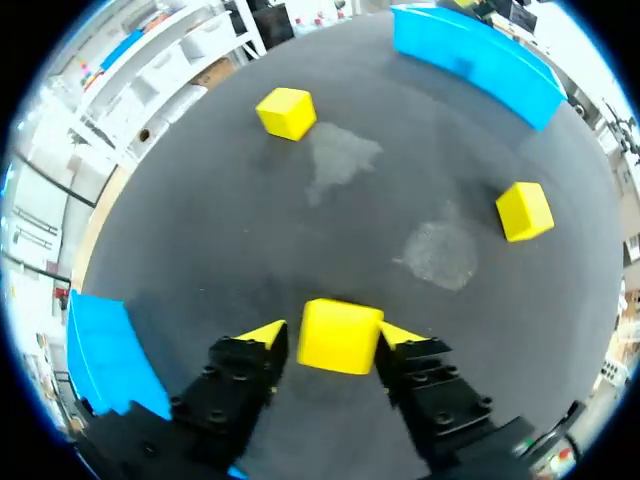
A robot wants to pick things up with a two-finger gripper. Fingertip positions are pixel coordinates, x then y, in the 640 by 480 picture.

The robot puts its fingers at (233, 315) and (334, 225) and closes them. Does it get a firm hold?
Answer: No

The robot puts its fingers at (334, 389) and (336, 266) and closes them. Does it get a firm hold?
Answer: Yes

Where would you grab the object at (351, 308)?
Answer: [[291, 321], [393, 339]]

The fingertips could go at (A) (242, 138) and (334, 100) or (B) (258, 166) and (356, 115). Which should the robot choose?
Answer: A

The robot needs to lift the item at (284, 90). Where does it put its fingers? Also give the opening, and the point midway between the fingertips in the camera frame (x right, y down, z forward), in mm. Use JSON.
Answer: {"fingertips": [[257, 138], [319, 103]], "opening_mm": 61, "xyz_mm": [-34, -104, 150]}

